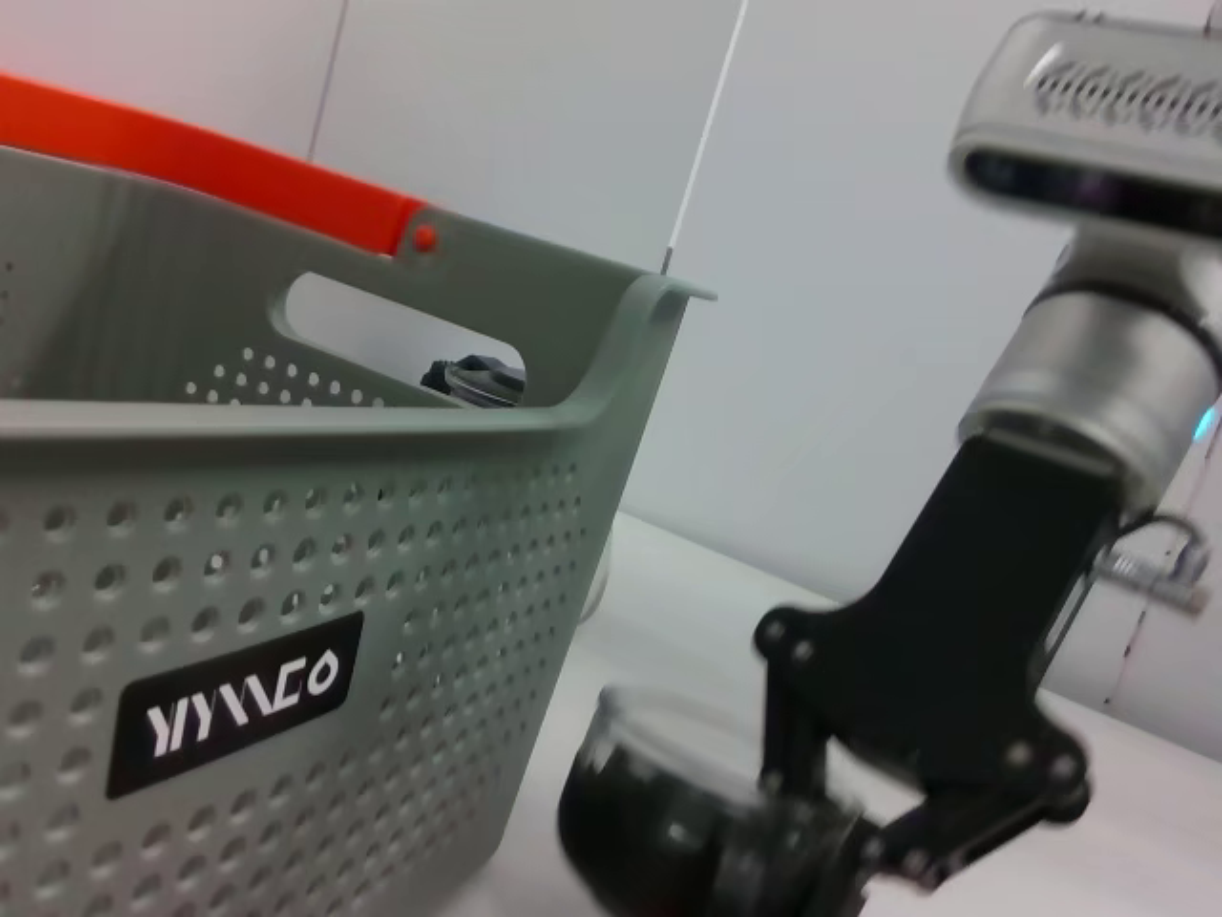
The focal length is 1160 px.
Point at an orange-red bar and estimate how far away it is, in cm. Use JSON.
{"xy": [44, 119], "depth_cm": 40.5}
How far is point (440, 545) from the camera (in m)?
0.249
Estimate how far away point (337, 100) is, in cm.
54.5
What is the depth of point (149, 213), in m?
0.439
